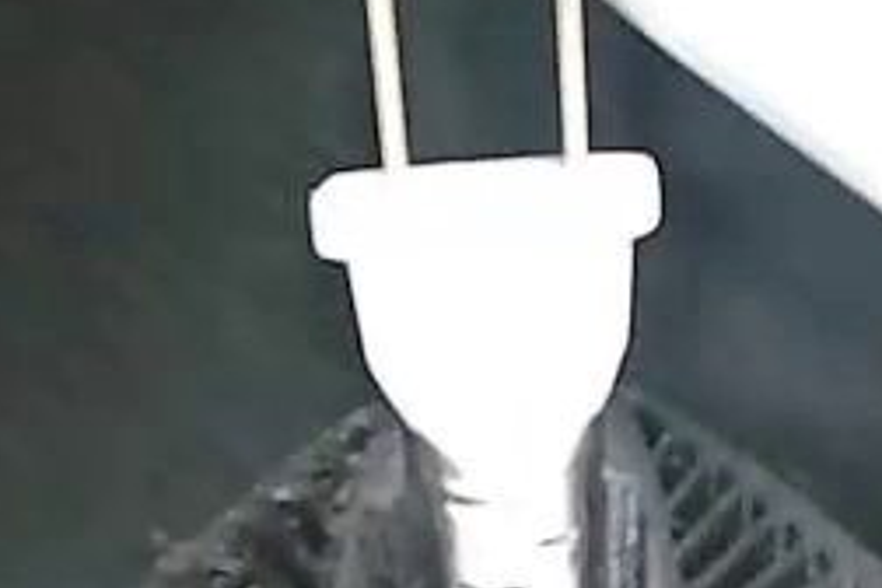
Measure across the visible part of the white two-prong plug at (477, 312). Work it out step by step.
Physical size ≈ 2.0 cm
Endpoints: (352, 288), (628, 341)
Apparent size = sqrt((628 - 352)^2 + (341 - 288)^2) = 281 px
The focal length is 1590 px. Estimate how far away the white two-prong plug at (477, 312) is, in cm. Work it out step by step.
Depth = focal length * physical size / apparent size = 1590 * 2.0 / 281 = 11.3 cm
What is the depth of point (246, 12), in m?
0.120
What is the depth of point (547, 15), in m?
0.123
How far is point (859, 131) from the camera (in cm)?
10.6
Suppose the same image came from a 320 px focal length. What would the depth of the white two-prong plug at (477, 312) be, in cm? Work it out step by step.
Depth = focal length * physical size / apparent size = 320 * 2.0 / 281 = 2.3 cm
